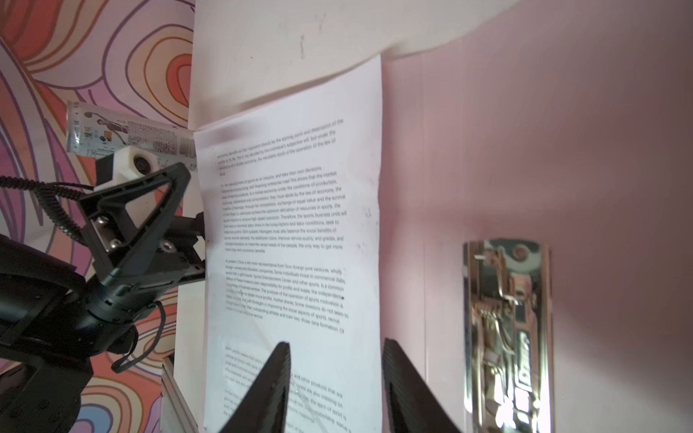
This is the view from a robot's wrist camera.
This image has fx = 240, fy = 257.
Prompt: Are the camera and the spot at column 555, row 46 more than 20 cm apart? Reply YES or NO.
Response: NO

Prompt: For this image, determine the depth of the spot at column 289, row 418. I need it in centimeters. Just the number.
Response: 21.0

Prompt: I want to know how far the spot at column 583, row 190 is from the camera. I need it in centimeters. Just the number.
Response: 10.1

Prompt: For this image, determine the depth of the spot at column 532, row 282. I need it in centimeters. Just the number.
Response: 11.2

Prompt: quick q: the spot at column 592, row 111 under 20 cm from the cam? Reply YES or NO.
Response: YES

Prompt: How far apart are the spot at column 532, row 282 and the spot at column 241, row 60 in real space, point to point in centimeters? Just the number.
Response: 35.1

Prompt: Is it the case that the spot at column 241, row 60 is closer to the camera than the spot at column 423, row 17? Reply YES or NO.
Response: NO

